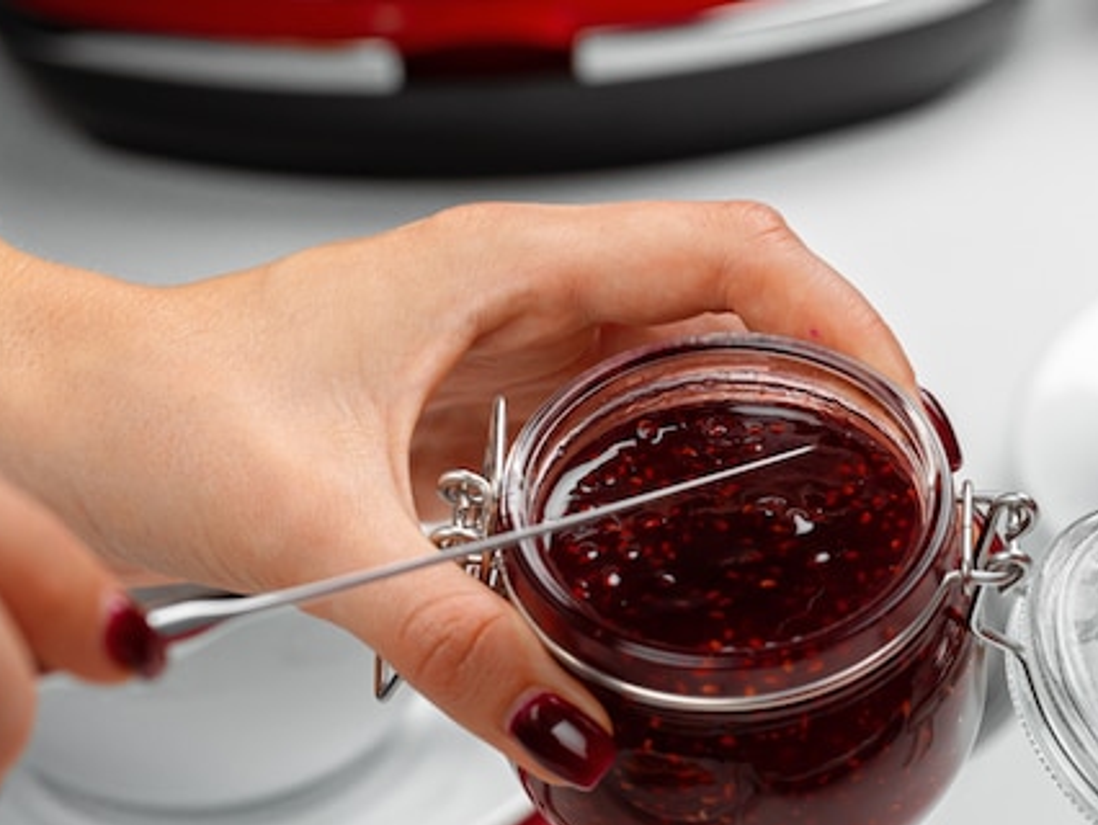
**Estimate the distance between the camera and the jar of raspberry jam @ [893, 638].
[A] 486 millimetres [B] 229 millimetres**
A

